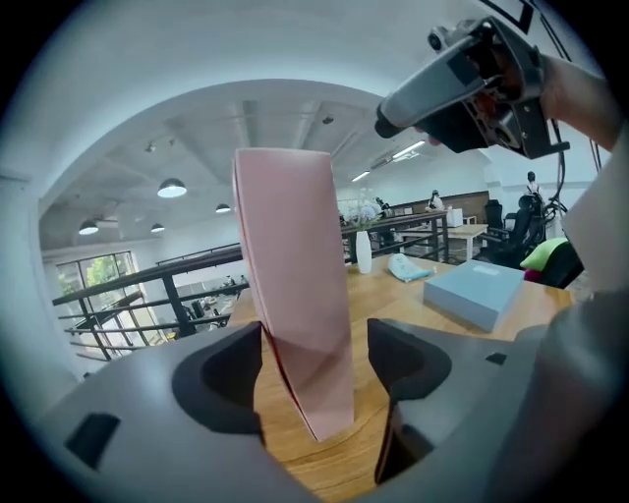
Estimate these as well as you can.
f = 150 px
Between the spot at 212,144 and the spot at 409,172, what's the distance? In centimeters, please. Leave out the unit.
656.7
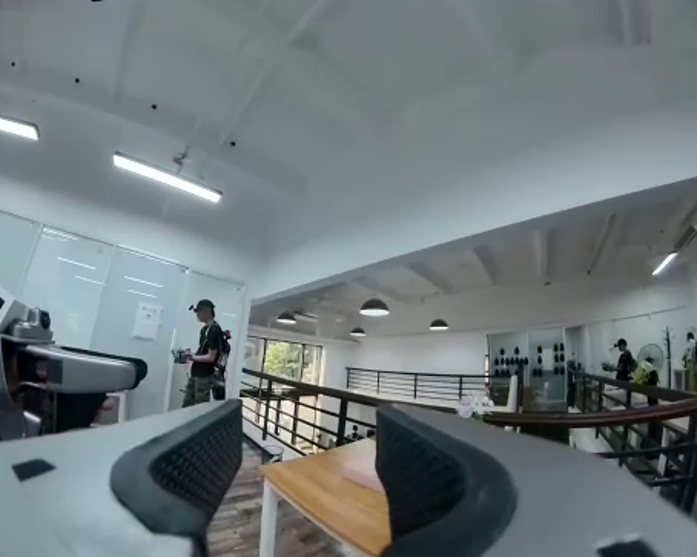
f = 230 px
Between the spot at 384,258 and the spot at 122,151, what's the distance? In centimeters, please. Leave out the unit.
359.6
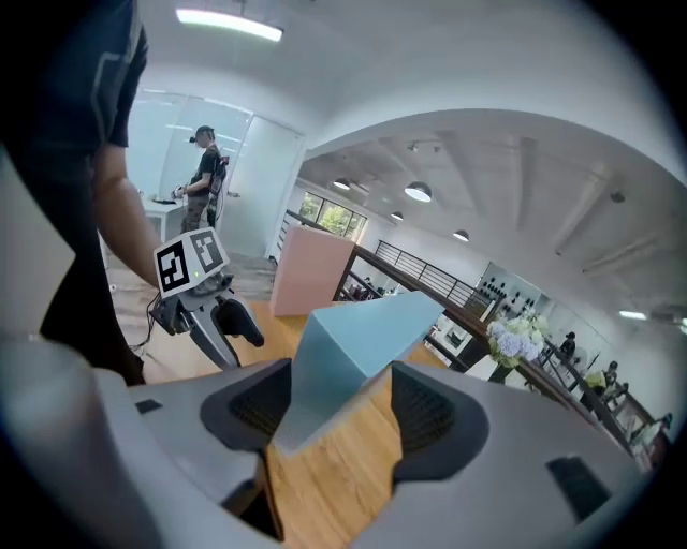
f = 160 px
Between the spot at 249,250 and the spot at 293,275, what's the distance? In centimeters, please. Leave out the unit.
281.4
